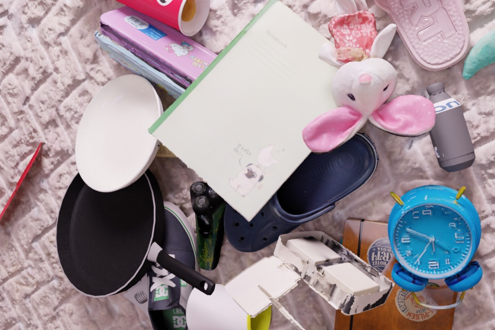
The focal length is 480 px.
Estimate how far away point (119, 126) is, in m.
0.70
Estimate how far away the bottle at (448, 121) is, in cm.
59.5
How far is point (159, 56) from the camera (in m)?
0.65
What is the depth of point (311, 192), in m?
0.61
